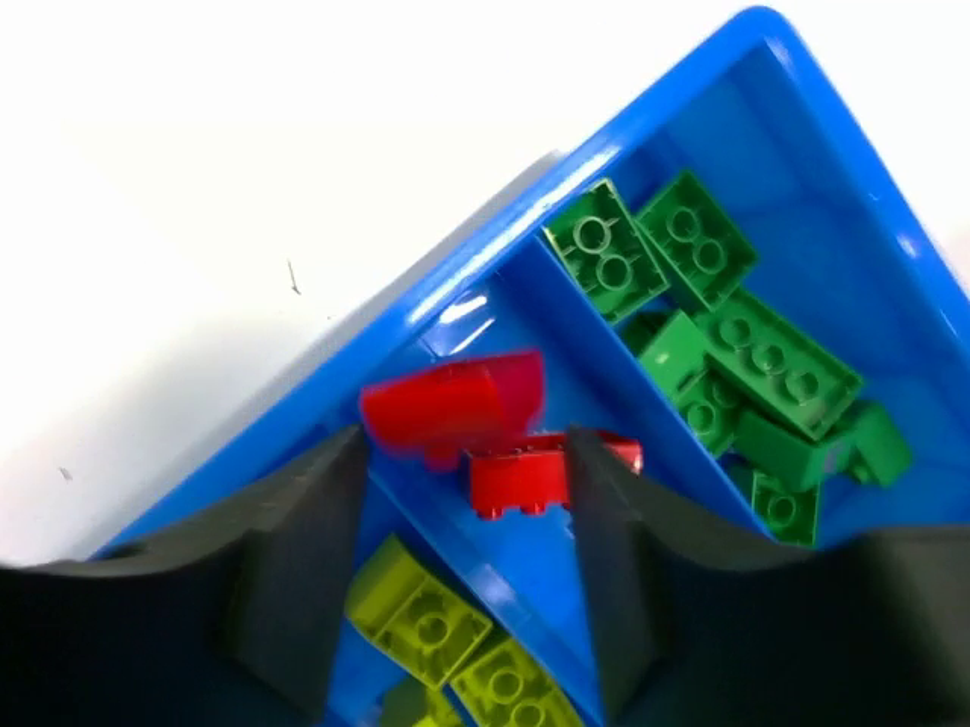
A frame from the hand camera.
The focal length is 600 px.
What's the approach-axis offset to the blue tray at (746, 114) from the fingertips? [cm] Answer: 9.8
is it lined up with the top green brick at (705, 253) within 5 centimeters or not Answer: no
State the lateral offset of the blue tray with respect to the gripper tips. [cm] Positive means left. Answer: -8.9
Approach-axis distance from fingertips to the top green brick at (705, 253), please. [cm] Answer: 9.7
